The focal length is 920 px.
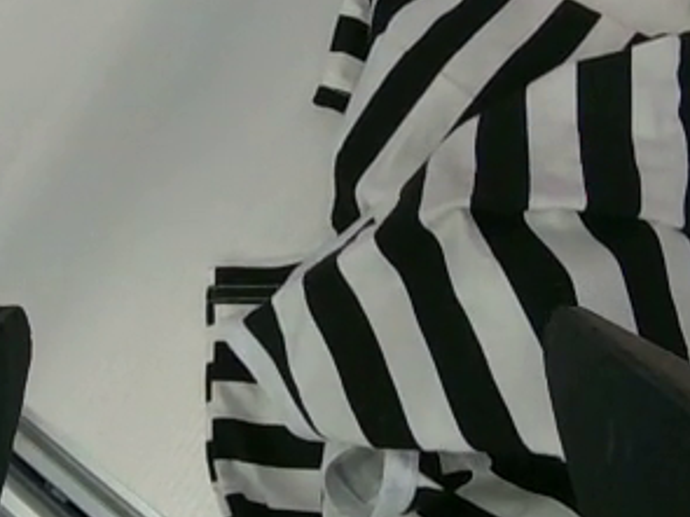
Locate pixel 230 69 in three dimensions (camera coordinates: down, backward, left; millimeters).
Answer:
(-100, -475, 60)

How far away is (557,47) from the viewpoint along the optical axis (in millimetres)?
414

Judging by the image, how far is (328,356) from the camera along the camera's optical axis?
1.140 ft

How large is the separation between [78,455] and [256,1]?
251 millimetres

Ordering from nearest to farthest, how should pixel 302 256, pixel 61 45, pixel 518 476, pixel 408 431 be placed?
pixel 408 431
pixel 518 476
pixel 302 256
pixel 61 45

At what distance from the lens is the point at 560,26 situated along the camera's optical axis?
0.418 metres

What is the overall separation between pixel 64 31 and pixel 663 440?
1.560 feet

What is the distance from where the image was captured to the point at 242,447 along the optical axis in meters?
0.418

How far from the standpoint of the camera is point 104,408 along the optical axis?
0.455 m

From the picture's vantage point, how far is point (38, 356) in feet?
1.548

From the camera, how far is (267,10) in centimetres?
47.6

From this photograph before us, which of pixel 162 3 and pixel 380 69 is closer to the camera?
pixel 380 69

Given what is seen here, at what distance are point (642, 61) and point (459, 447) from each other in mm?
158

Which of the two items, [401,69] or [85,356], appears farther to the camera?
[85,356]

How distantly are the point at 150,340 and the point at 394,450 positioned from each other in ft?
0.552

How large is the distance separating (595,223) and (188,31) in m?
0.265

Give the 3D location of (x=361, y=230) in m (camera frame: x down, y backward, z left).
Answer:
(-0.012, -0.385, -0.006)

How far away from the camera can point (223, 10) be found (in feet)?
1.590

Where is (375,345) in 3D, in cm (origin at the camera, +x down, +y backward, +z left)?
(3.1, -33.6, -1.1)

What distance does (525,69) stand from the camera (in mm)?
409

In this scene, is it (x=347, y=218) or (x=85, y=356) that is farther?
(x=85, y=356)

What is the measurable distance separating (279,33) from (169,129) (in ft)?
0.251

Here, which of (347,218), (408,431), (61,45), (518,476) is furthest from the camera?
(61,45)
